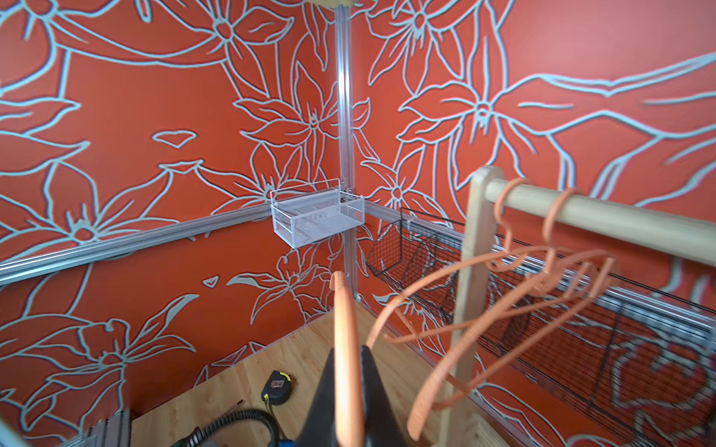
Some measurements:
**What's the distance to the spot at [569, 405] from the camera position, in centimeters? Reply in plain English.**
The camera is separated from the spot at [569, 405] by 50.8 centimeters.

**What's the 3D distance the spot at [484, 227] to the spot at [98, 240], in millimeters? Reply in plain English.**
From the spot at [484, 227] to the spot at [98, 240] it is 763 millimeters.

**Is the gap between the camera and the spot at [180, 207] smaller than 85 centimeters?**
Yes

